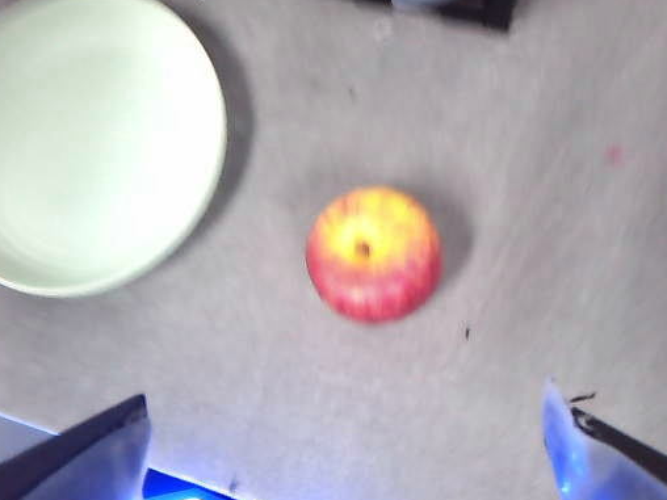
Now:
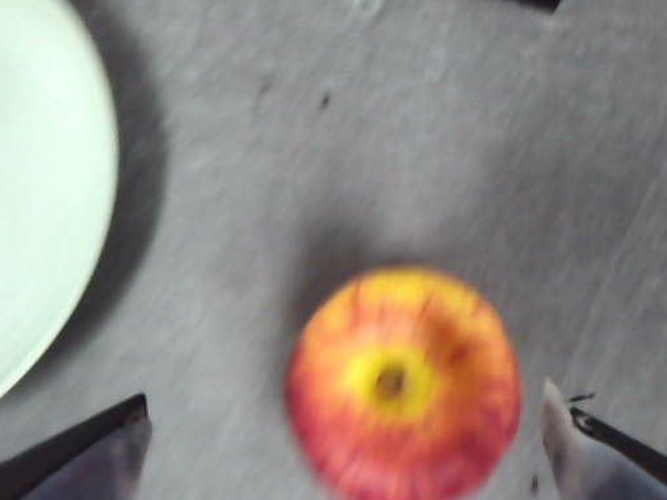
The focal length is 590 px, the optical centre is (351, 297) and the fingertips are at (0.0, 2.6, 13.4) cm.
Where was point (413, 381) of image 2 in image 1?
[374, 245]
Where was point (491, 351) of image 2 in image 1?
[417, 228]
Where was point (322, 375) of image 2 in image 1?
[322, 241]
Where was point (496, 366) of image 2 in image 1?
[420, 237]
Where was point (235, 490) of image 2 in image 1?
[285, 322]
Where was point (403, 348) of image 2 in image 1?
[369, 226]
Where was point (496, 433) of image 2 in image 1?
[416, 272]
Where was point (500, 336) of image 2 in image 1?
[424, 219]
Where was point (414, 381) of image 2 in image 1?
[374, 244]
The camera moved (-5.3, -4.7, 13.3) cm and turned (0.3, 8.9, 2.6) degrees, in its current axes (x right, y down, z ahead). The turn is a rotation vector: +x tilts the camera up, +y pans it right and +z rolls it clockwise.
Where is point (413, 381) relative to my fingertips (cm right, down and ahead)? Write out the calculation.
Match in image 1: (374, 245)
Lens distortion: small
Without the rotation = (374, 245) rotated by (-0.3, -8.9, -2.6) degrees = (280, 249)
Disparity in x = 280 − 413 = -133 px
Pixels from centre = 280 − 351 = -71 px
Depth = (focal length × move right − pixels from centre × move ahead) ÷ disparity = (590 × (-5.3) − (-71) × 13.3) ÷ (-133) = (-3127 − (-944.3)) ÷ (-133) = -2182.7 ÷ (-133) = 16.4 cm
Right of the camera = (x − centre x) × depth ÷ focal length = (413 − 351) × 16.4 ÷ 590 = 1.7 cm
Down from the camera = (y − centre y) × depth ÷ focal length = (381 − 297) × 16.4 ÷ 590 = 2.3 cm
From the fingertips = (right, down, depth) − fingertips = (1.7, 2.3, 16.4) − (0.0, 2.6, 13.4) = (1.7, -0.3, 3.0) cm
Would the fingertips close on that exact spot? no
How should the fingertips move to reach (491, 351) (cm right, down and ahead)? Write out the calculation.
Match in image 1: (417, 228)
Lens distortion: small
Without the rotation = (417, 228) rotated by (-0.3, -8.9, -2.6) degrees = (322, 231)
Disparity in x = 322 − 491 = -169 px
Pixels from centre = 322 − 351 = -29 px
Depth = (focal length × move right − pixels from centre × move ahead) ÷ disparity = (590 × (-5.3) − (-29) × 13.3) ÷ (-169) = (-3127 − (-385.7)) ÷ (-169) = -2741.3 ÷ (-169) = 16.2 cm
Right of the camera = (x − centre x) × depth ÷ focal length = (491 − 351) × 16.2 ÷ 590 = 3.8 cm
Down from the camera = (y − centre y) × depth ÷ focal length = (351 − 297) × 16.2 ÷ 590 = 1.5 cm
From the fingertips = (right, down, depth) − fingertips = (3.8, 1.5, 16.2) − (0.0, 2.6, 13.4) = (3.8, -1.1, 2.8) cm
Would the fingertips close on that exact spot? no
